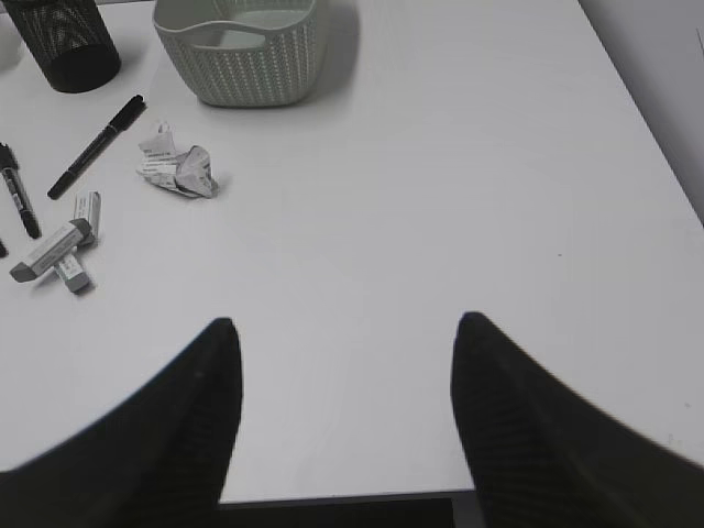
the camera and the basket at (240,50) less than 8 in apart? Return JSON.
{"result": false}
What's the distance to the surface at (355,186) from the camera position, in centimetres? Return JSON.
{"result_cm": 46.4}
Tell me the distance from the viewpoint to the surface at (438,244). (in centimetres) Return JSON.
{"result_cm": 42.1}
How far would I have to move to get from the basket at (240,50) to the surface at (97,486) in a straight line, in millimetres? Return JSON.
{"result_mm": 456}
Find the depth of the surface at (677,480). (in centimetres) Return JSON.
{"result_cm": 6.3}
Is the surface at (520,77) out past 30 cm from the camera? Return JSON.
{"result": true}
